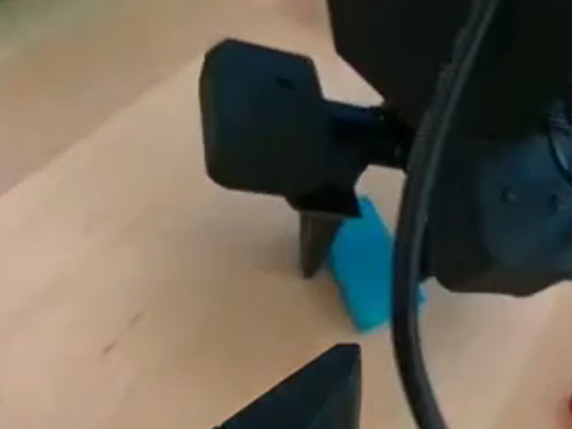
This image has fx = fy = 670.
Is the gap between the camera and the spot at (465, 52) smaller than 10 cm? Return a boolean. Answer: false
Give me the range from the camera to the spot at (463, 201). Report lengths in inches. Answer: Roughly 7.8 in from the viewpoint.
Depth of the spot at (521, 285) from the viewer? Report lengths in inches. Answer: Estimated at 8.4 in.
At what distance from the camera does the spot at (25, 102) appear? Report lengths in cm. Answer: Around 32.1 cm.
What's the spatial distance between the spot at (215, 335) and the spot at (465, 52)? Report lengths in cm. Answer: It's about 18.9 cm.
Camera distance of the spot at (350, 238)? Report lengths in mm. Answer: Around 323 mm.
